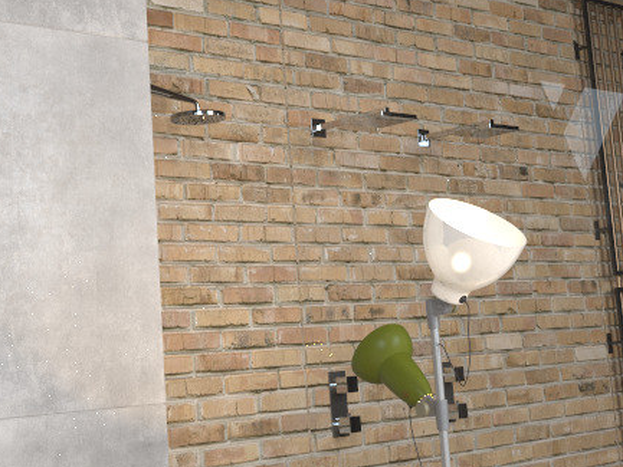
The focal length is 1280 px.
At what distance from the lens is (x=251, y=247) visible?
15.7 feet

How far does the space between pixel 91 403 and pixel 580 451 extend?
1.61 metres

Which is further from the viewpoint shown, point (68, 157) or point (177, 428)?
point (177, 428)

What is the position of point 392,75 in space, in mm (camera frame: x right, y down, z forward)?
(245, -481, 3853)

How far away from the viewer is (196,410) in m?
4.53

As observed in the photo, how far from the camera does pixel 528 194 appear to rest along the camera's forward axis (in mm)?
4242

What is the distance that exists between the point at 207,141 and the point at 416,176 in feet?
3.59

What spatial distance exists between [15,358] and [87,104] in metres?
0.79

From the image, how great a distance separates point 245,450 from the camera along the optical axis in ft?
15.3

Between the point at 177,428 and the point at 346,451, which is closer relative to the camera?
the point at 346,451

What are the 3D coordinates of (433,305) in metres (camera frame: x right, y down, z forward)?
(0.31, 0.18, 3.30)

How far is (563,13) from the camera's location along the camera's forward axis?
452 cm

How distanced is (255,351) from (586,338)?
120 centimetres

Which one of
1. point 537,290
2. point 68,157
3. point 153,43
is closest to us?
point 68,157

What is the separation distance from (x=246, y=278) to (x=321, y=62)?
1.30 metres

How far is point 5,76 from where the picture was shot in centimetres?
366

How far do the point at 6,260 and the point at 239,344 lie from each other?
50.3 inches

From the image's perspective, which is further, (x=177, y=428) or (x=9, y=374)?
(x=177, y=428)

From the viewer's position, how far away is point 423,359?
3.79 metres

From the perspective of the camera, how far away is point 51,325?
12.1 ft

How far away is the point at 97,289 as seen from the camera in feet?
12.5

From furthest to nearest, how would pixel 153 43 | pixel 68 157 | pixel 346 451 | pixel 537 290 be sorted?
pixel 153 43, pixel 537 290, pixel 68 157, pixel 346 451

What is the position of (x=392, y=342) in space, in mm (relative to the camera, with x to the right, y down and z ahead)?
(213, 286, 3401)
